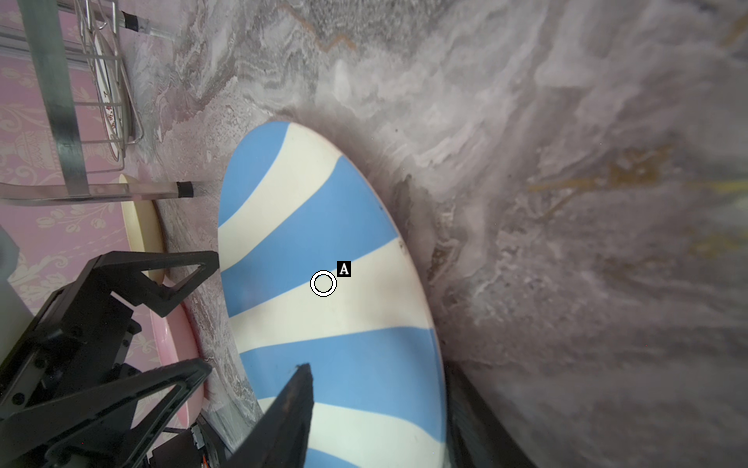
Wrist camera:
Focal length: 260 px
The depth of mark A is 13.0 centimeters.
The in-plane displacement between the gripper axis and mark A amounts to 2.6 centimeters to the left and 0.8 centimeters up.
